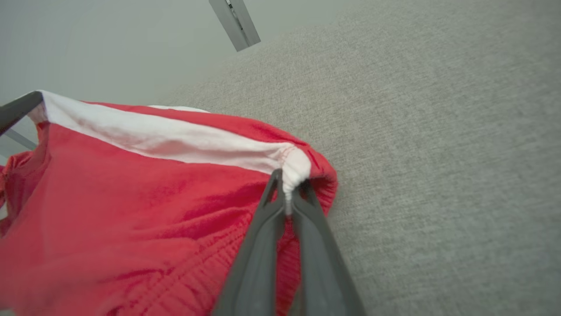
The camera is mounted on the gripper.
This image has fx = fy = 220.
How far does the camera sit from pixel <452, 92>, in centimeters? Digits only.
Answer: 11.9
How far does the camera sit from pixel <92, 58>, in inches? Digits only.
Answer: 23.9
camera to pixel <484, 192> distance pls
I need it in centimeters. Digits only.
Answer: 8.6
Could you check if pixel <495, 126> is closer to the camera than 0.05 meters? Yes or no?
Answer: no
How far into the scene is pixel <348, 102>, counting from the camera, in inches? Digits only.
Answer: 5.6
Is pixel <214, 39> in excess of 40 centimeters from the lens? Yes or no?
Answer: yes
